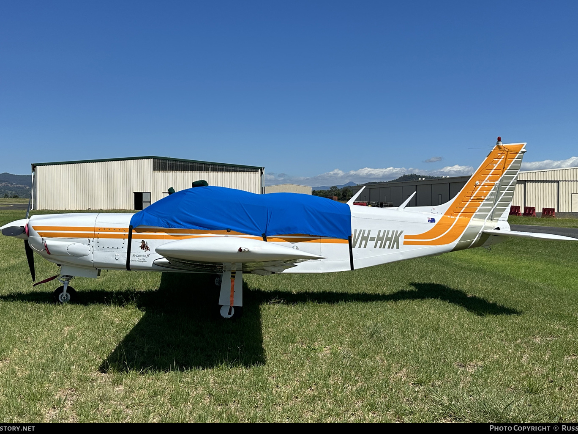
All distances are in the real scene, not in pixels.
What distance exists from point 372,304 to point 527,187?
39838mm

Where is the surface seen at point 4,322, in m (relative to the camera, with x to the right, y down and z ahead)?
(-4.42, 1.64, 5.67)

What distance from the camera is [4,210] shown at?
3896 cm

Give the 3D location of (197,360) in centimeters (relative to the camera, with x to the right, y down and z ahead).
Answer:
(-117, 183, 463)

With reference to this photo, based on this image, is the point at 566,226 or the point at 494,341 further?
the point at 566,226

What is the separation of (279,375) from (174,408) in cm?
124

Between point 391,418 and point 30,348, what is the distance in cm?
465

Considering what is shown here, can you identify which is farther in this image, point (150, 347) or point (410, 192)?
point (410, 192)

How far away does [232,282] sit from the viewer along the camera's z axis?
227 inches

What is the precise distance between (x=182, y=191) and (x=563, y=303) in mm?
7984

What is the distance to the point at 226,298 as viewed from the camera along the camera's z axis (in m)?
5.90

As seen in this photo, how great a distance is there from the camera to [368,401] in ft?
12.4

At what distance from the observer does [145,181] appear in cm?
3748

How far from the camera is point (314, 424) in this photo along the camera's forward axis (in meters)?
3.40

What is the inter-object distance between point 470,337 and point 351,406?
9.13 feet

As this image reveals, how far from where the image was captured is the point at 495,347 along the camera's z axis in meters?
5.18

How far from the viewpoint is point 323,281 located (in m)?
9.29

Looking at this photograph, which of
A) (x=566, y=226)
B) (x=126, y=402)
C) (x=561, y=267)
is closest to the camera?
(x=126, y=402)

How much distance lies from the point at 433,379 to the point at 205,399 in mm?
2628

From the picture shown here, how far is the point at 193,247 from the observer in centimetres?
474

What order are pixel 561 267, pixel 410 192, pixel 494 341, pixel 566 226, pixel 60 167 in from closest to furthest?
pixel 494 341
pixel 561 267
pixel 566 226
pixel 60 167
pixel 410 192

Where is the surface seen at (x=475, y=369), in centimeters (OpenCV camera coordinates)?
(234, 192, 451)

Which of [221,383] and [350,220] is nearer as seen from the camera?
[221,383]
